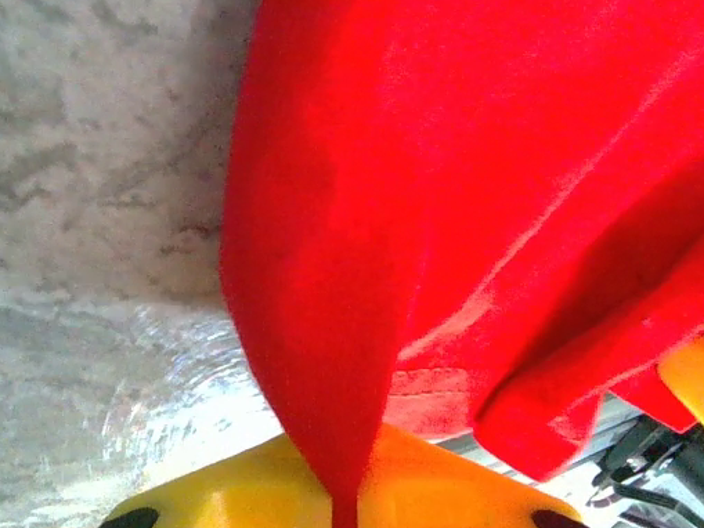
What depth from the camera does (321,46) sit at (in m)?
0.05

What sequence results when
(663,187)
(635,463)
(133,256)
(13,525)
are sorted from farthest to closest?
1. (635,463)
2. (663,187)
3. (13,525)
4. (133,256)

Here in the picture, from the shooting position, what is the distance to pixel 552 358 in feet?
0.43

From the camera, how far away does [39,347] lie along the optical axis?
6.3 centimetres

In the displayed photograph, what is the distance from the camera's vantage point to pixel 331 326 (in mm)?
67

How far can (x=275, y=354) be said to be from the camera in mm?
68

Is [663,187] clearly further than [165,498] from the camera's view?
Yes

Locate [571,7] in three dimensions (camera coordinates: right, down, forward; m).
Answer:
(0.027, -0.031, 0.066)

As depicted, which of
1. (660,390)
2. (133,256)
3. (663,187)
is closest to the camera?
(133,256)

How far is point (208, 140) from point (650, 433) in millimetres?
355

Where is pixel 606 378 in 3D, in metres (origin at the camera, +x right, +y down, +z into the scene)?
(0.059, 0.026, 0.128)

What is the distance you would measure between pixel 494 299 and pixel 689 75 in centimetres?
5.0

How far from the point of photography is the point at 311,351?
6.8 cm

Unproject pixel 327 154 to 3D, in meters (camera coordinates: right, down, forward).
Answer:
(-0.003, -0.012, 0.057)

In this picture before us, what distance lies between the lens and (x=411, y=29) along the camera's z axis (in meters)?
0.06

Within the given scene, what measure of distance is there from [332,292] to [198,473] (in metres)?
0.03

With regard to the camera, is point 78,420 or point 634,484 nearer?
point 78,420

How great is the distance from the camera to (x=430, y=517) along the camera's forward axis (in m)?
0.07

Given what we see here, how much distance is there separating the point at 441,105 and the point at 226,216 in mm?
29

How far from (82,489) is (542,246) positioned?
90 mm

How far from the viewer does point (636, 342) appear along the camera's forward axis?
0.414ft

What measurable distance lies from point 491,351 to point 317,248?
74mm

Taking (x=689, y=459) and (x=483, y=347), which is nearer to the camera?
(x=483, y=347)
